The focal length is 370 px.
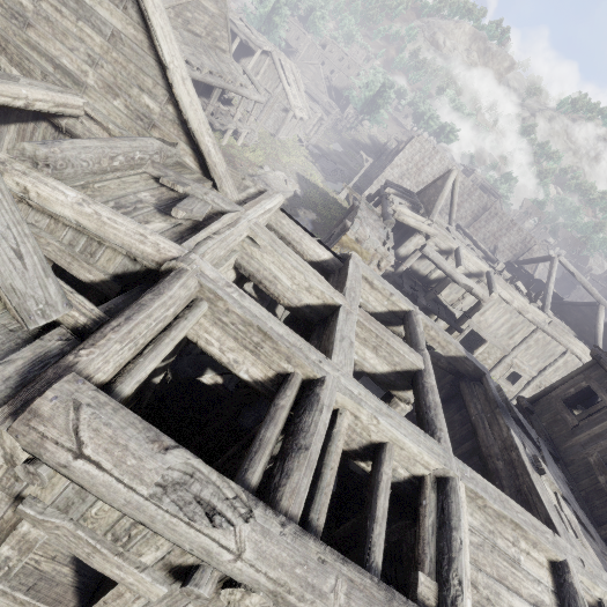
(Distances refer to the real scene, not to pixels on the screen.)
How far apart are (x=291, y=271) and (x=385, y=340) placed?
7.01ft

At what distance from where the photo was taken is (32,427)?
265 cm

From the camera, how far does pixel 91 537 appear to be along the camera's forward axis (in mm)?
3082

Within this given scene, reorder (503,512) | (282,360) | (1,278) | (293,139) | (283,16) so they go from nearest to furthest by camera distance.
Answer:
(1,278) < (282,360) < (503,512) < (293,139) < (283,16)

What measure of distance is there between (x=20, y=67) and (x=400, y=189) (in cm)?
2483

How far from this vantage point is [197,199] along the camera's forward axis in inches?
245

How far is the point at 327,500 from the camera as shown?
4.03 meters

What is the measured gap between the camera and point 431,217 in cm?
2085

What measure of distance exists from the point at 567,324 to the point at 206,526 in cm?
3073

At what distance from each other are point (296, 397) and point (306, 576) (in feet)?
6.85

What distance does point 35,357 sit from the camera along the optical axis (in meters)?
3.19

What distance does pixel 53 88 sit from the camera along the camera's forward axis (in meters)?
6.82

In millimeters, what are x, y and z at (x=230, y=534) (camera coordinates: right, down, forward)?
(-527, 1683, 2859)

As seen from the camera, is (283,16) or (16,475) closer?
(16,475)

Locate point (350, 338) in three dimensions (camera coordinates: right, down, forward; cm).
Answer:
(77, 53, 591)

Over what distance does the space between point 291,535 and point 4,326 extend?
299cm

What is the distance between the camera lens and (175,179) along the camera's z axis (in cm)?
626

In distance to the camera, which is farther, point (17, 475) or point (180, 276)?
point (180, 276)

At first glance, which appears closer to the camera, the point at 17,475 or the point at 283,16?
the point at 17,475

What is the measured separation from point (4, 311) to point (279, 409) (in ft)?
9.16

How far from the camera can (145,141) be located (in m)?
6.29

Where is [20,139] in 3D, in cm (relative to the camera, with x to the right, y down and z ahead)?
(-615, -360, 807)

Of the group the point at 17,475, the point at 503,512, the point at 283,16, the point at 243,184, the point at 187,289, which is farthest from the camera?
the point at 283,16
